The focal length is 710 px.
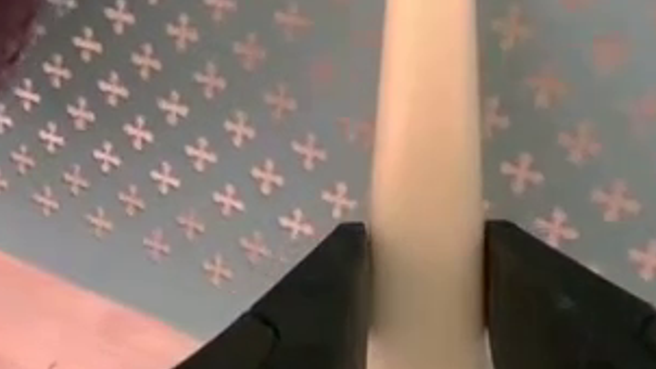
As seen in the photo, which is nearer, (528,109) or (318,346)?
(318,346)

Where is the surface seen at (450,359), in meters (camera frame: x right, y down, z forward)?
(0.017, 0.024, 0.097)

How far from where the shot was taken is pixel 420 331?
0.097 m

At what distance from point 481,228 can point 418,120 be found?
0.018 meters

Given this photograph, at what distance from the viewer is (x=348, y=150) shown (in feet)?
0.444

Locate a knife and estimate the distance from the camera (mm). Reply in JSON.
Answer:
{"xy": [420, 126], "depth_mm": 99}

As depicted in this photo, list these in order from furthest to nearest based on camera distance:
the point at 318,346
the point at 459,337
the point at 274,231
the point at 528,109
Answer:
1. the point at 274,231
2. the point at 528,109
3. the point at 459,337
4. the point at 318,346

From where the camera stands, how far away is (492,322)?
0.099m

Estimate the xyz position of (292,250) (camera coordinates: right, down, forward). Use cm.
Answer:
(-0.7, 1.3, 14.7)

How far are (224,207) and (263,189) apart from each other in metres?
0.011

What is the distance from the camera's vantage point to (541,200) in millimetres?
122

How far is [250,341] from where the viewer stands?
0.227ft

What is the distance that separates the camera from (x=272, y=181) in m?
0.144

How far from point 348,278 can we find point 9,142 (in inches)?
4.79

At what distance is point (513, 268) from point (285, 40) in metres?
0.068

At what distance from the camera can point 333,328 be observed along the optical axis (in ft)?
0.235

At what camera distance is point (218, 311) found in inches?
6.31

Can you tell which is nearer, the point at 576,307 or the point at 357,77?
the point at 576,307
